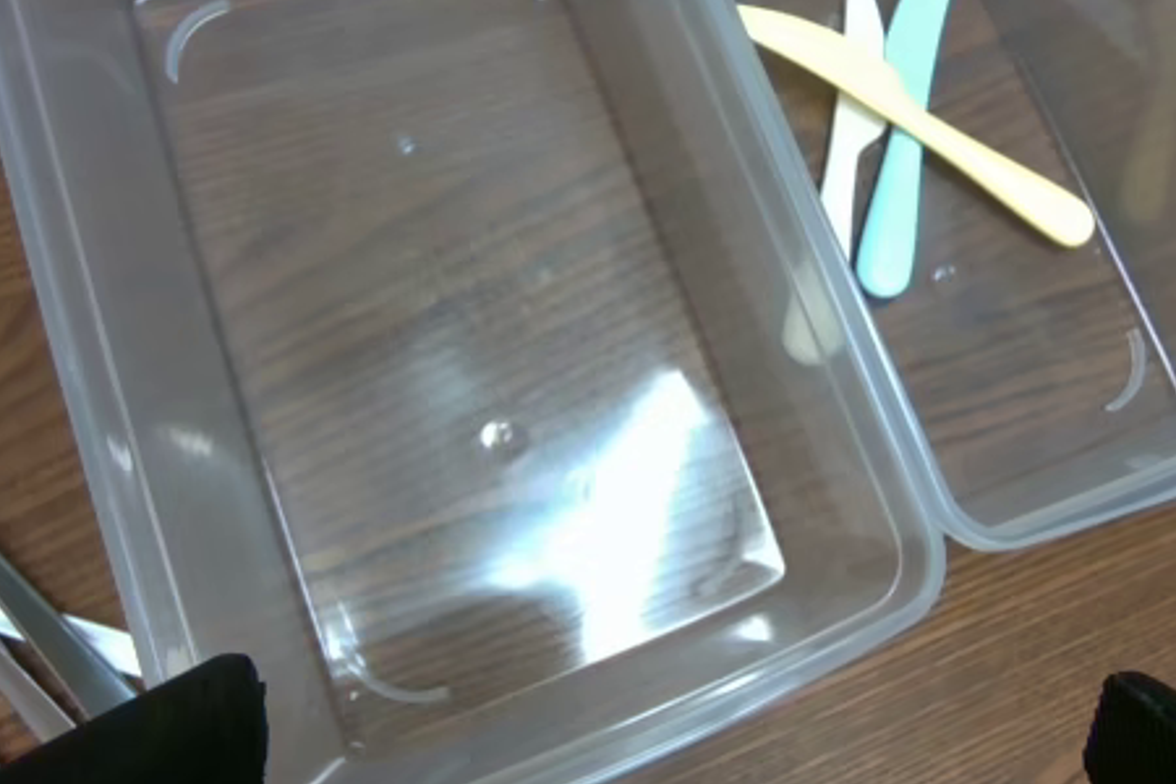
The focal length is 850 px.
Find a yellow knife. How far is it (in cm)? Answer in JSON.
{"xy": [803, 43], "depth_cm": 34.1}
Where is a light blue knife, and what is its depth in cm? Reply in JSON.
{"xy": [926, 1], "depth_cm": 36.6}
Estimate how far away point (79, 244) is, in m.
0.206
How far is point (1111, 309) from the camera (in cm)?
35.7
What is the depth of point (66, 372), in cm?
19.3
